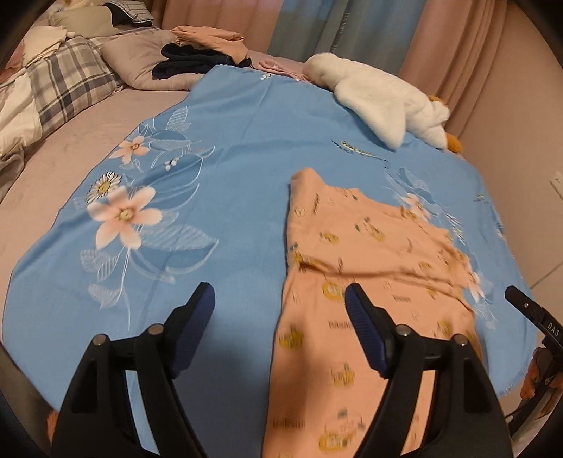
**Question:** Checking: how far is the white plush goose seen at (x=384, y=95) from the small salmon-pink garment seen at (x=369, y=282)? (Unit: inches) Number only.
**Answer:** 22.0

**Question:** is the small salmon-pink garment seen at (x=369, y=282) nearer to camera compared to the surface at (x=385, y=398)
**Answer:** no

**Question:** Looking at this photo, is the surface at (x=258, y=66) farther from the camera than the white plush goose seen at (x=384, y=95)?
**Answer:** yes

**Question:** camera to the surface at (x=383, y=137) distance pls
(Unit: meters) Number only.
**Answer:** 0.527

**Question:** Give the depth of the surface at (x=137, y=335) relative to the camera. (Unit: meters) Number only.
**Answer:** 0.145

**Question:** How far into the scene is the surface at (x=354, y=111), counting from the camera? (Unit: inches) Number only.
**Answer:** 20.5

